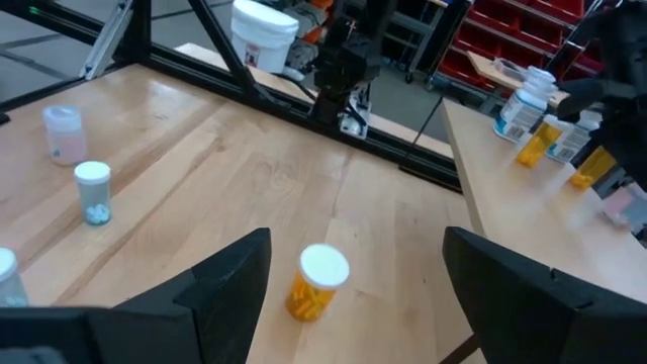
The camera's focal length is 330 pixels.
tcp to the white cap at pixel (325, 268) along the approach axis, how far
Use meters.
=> 0.143 meters.
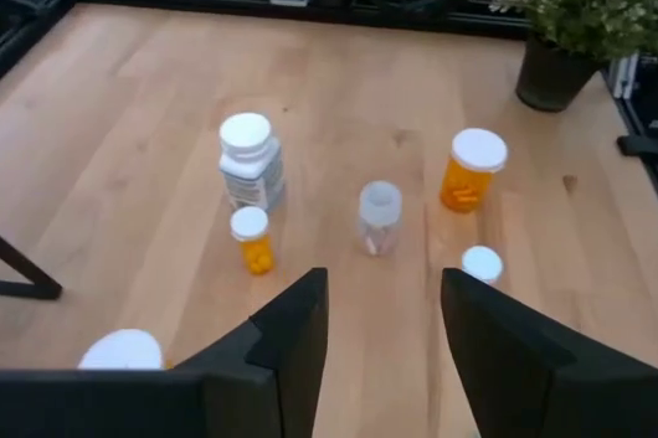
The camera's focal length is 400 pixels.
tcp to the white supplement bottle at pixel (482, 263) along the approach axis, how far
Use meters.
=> 0.148 meters.
